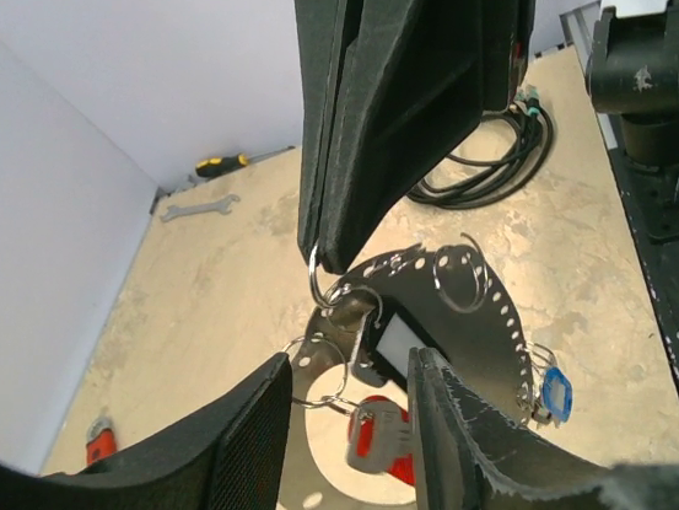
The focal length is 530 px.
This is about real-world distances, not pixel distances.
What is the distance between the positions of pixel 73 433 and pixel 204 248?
290 mm

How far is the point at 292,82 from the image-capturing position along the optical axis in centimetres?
80.4

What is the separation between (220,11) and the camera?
732mm

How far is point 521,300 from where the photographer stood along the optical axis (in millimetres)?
462

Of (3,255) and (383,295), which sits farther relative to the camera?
(3,255)

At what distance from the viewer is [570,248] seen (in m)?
0.467

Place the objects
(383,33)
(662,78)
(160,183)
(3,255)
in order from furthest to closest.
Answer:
(160,183)
(3,255)
(662,78)
(383,33)

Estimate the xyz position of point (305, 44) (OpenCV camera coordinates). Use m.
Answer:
(-0.009, -0.055, 0.142)

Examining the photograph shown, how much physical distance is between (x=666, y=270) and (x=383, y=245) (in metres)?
0.288

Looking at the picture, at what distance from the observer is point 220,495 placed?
7.7cm

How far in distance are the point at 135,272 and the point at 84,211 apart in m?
0.123

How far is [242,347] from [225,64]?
0.427m

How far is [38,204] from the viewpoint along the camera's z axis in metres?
0.795

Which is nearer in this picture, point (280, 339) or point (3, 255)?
point (280, 339)

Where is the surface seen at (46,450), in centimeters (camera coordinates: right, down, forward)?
(-38.1, 25.5, 71.0)

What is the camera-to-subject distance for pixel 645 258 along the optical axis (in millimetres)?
421

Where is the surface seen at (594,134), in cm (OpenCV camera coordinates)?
(26.8, -12.6, 53.4)

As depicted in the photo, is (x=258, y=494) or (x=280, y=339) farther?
(x=280, y=339)

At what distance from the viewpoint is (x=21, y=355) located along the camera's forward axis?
0.719 m

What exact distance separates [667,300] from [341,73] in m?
0.369

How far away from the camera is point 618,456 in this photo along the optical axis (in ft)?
1.140

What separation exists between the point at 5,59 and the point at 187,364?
0.534 m

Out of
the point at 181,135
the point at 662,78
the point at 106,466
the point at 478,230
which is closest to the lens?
the point at 106,466
